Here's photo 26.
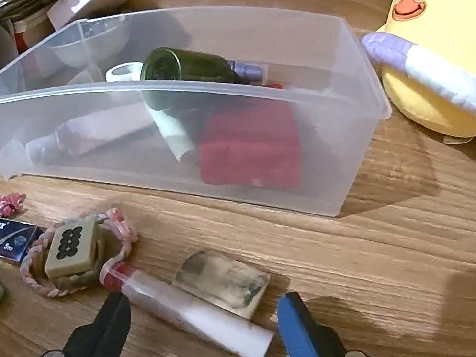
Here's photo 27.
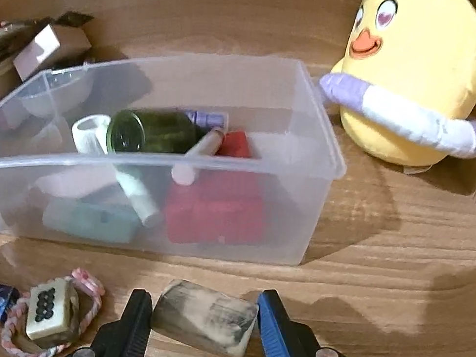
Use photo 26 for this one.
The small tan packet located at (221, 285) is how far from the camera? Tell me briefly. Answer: About 0.131 m from the camera.
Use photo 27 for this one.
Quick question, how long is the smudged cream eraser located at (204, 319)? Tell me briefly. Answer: Approximately 0.039 m.
